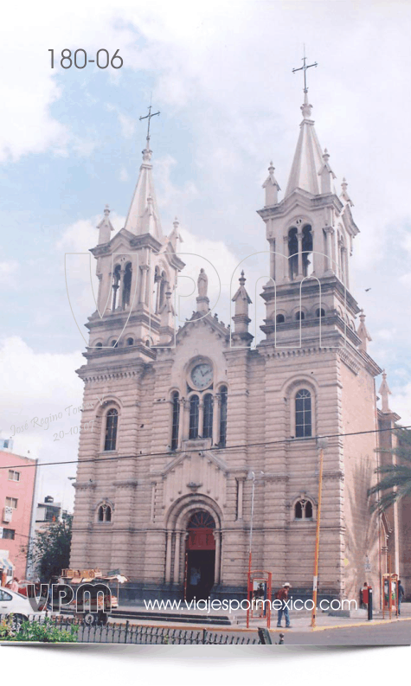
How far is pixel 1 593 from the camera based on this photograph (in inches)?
732

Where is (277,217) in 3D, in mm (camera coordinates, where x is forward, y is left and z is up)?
(38125, -3778, 6600)

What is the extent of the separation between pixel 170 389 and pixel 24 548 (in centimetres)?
1045

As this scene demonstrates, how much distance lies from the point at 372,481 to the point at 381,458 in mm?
2148

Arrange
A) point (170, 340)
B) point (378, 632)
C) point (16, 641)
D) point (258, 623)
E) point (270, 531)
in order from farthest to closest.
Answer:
point (170, 340)
point (270, 531)
point (258, 623)
point (378, 632)
point (16, 641)

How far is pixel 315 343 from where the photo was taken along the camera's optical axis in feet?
111

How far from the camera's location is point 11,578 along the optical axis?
102ft

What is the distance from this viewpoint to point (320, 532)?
31.4 m

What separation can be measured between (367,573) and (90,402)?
54.0 ft

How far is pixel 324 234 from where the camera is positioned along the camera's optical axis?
36.7 m

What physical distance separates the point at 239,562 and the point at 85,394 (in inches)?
493

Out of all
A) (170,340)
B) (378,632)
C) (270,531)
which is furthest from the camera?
(170,340)

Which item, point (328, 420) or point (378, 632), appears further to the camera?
point (328, 420)

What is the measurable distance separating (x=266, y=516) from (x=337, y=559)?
3832 mm

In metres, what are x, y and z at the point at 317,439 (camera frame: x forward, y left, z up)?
(32.53, -5.01, -4.35)

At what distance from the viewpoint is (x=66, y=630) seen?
617 inches

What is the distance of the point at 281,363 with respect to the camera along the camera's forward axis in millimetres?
34625

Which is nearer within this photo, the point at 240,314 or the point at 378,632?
the point at 378,632

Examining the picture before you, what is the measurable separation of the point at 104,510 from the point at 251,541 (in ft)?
30.1

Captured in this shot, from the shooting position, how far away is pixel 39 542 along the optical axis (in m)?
37.7

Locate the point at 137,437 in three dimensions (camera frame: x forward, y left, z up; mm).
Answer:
(37719, 3557, -4908)

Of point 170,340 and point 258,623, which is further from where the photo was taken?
point 170,340

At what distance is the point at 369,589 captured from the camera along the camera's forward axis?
1053 inches
